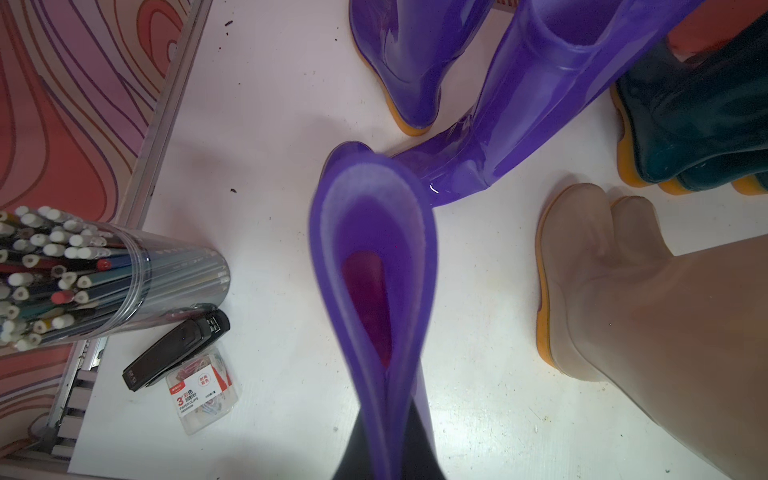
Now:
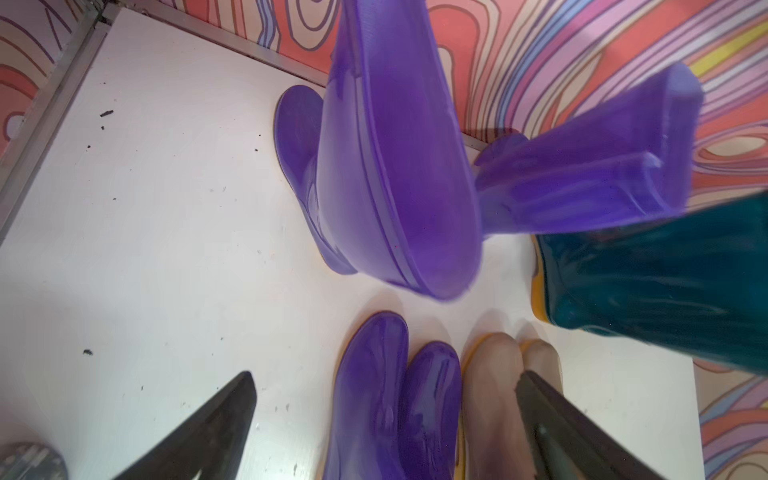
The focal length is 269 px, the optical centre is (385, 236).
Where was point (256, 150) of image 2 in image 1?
[336, 40]
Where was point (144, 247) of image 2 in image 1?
[262, 117]
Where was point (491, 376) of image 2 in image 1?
[574, 218]
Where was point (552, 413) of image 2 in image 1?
on the gripper
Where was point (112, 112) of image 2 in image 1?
[232, 21]
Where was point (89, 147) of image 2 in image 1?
[220, 48]
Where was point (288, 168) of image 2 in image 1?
[366, 43]
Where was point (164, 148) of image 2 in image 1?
[269, 44]
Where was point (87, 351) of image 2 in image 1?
[233, 189]
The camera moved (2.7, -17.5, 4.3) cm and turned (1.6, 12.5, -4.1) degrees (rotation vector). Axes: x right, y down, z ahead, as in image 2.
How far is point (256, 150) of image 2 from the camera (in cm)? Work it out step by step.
Same point in image 1: (336, 40)
Lens distortion: small, but non-square pixels can throw off triangulation
Depth: about 35.9 cm
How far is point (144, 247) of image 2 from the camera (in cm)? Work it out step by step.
Same point in image 1: (262, 117)
Lens distortion: small, but non-square pixels can throw off triangulation
Depth: about 30.1 cm
